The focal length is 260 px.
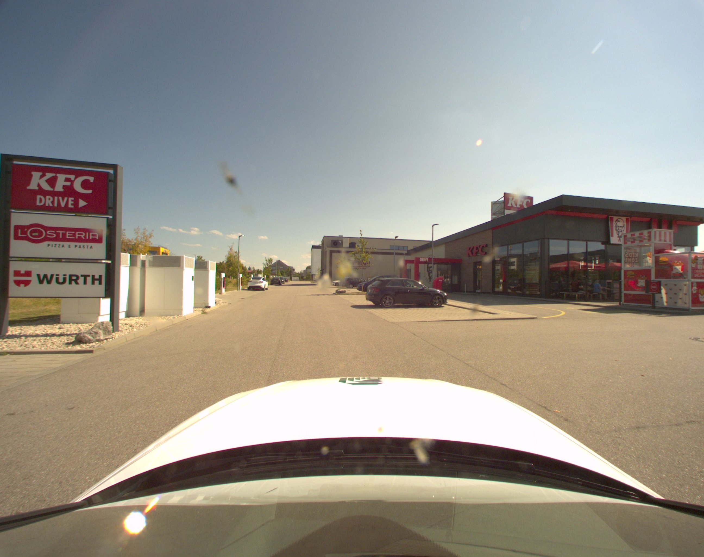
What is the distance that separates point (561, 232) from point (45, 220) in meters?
24.6

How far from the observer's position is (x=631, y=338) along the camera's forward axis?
6710 millimetres

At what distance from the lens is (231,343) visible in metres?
6.26

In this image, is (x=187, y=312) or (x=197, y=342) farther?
(x=187, y=312)

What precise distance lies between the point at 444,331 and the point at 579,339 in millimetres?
3197

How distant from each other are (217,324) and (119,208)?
417 centimetres

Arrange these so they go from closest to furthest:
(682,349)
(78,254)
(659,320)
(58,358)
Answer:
(58,358)
(682,349)
(78,254)
(659,320)

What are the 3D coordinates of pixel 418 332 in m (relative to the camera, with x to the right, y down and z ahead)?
(1.64, 1.45, 6.99)

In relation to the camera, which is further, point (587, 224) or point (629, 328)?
point (587, 224)

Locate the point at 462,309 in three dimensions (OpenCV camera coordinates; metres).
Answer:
(5.06, 1.52, 12.64)

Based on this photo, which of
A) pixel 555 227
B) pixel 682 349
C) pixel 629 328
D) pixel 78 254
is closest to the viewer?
pixel 682 349

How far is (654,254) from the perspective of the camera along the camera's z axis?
41.2 ft

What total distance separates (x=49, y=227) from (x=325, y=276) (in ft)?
149

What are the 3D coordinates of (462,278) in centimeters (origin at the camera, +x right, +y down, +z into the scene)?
(1087, 14, 2707)

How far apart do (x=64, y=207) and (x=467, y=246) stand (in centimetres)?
2703

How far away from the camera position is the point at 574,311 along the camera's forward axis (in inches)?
465

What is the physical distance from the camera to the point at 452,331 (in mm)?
7191

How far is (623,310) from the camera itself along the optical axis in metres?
12.1

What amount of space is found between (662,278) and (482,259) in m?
12.0

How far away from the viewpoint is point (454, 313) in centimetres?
1102

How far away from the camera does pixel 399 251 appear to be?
51558mm

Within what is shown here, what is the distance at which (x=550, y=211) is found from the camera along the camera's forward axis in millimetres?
17789

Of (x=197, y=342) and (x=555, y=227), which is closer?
(x=197, y=342)
